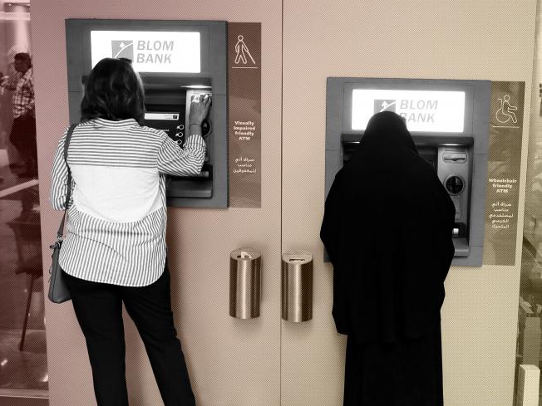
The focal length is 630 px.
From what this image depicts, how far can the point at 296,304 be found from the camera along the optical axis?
2.70 m

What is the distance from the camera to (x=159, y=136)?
7.89 ft

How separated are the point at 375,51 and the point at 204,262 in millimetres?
1191

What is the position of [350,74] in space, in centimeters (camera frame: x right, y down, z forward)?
(34, -55, 270)

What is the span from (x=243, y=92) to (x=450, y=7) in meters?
0.94

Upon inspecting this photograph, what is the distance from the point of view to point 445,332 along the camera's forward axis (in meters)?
2.84

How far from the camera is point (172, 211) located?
2845mm

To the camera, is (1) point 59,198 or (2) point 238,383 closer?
(1) point 59,198

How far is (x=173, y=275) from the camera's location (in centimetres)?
290

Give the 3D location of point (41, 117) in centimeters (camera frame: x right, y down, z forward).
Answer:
(-103, -38, 281)

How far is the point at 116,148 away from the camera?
2345 mm

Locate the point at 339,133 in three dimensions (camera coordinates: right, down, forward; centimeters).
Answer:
(29, -30, 270)

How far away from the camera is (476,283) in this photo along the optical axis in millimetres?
2800

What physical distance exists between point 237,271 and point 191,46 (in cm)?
98

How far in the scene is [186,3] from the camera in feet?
8.84

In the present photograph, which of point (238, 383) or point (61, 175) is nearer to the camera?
point (61, 175)

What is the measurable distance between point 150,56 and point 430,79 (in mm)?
1194

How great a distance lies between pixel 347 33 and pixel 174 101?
79cm

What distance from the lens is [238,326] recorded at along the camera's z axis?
291cm

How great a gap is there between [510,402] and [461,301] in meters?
0.53
